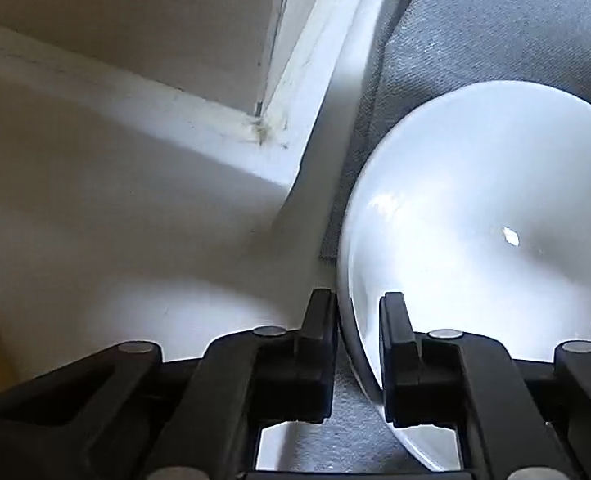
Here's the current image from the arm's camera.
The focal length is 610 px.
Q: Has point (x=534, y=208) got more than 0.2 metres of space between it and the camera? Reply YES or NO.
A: NO.
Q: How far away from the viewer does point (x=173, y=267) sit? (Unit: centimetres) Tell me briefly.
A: From where the picture was taken, point (x=173, y=267) is about 19.8 centimetres away.
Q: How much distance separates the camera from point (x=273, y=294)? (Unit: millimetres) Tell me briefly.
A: Point (x=273, y=294) has a depth from the camera of 200 millimetres.
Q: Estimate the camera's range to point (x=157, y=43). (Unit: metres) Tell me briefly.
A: The distance between the lens and point (x=157, y=43) is 0.137 metres.
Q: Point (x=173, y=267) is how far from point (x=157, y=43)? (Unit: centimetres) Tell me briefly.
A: Point (x=173, y=267) lies at a distance from point (x=157, y=43) of about 8.2 centimetres.
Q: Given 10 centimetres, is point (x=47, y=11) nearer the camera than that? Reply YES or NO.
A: NO.
